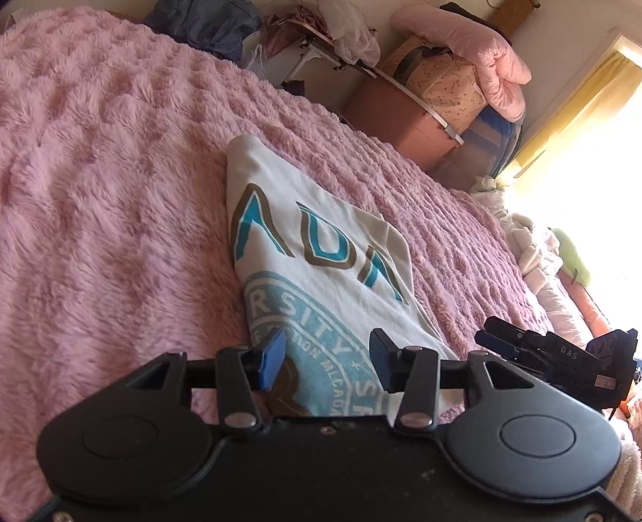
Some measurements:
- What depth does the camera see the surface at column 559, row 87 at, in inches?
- The depth is 44.1 in.
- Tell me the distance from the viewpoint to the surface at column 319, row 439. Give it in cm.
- 5.6 cm from the camera.
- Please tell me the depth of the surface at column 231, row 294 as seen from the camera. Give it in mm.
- 223 mm, roughly.
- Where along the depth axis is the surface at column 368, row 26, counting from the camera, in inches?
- Roughly 50.3 in from the viewpoint.
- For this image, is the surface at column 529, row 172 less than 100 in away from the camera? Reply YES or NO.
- YES
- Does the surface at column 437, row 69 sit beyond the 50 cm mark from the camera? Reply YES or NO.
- YES
